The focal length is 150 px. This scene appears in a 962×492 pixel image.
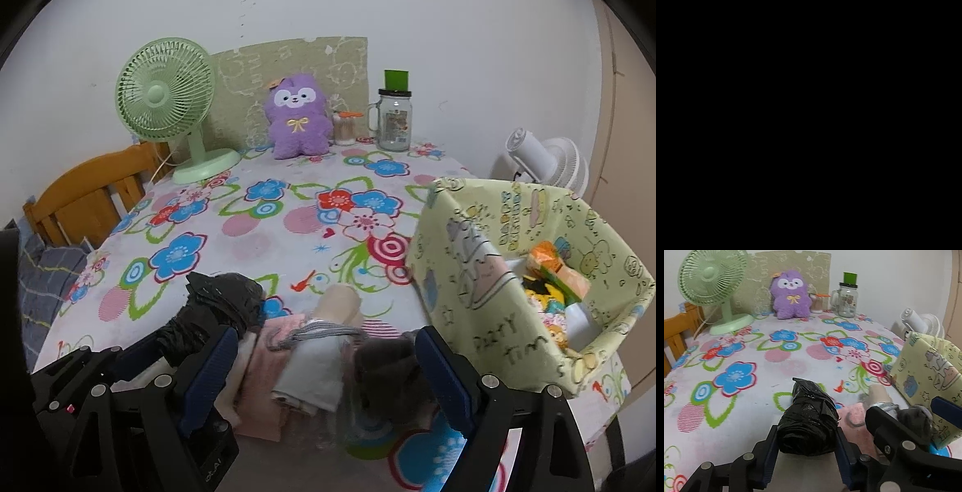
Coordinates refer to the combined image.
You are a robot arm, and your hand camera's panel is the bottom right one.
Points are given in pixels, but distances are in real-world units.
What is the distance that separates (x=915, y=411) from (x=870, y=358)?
0.583ft

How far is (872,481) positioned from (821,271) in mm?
692

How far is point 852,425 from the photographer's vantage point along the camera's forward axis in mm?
147

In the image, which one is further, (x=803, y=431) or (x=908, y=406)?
(x=908, y=406)

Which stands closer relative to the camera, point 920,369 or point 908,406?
point 920,369

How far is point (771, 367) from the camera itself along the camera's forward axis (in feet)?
0.836

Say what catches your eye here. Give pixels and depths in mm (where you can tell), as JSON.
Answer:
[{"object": "glass jar mug", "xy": [846, 299]}, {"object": "green desk fan", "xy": [713, 282], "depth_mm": 271}, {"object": "flowery tablecloth", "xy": [737, 377], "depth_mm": 229}, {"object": "purple plush toy", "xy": [790, 294], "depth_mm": 458}]

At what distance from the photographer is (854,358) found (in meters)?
0.295

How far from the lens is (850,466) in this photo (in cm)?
6.2

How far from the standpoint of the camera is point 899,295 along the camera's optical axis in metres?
0.676

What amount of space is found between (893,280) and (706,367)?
0.915m

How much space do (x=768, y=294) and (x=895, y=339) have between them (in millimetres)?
513

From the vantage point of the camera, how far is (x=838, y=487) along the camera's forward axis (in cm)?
9.1

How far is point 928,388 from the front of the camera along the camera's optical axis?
15.2 cm

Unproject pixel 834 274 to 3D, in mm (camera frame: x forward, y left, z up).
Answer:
(555, -101, 444)

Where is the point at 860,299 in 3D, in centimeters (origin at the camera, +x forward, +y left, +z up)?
(65.8, -24.2, 37.0)

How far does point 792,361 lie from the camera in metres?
0.271

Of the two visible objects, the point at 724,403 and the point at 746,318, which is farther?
the point at 746,318
